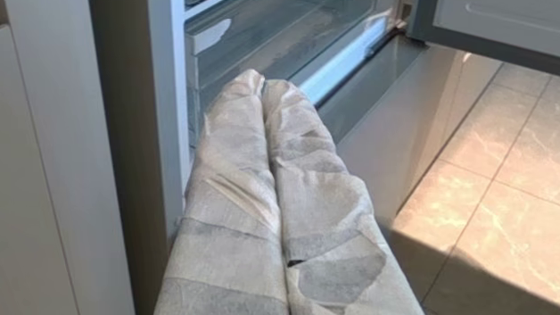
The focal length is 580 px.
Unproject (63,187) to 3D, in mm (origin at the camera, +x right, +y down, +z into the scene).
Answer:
(-167, 23, 432)

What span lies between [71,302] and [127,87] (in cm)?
19.5

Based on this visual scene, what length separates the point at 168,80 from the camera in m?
0.516

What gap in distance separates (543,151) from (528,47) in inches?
46.24

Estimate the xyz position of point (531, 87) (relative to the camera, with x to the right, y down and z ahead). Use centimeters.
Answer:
(87.2, -24.8, 212.5)

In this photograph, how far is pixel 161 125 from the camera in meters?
0.532

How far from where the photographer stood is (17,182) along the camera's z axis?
0.385m

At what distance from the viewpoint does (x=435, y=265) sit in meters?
1.514

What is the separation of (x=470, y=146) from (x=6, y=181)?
164.6 cm

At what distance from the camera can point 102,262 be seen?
510 mm

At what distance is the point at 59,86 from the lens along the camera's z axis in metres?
0.400

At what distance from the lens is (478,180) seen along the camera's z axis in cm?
175.6

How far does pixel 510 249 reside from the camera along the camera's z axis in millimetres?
1588

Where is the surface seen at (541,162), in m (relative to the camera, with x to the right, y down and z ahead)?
(0.783, 0.012, 1.847)

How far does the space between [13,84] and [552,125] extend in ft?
6.389

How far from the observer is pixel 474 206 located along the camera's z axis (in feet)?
5.505
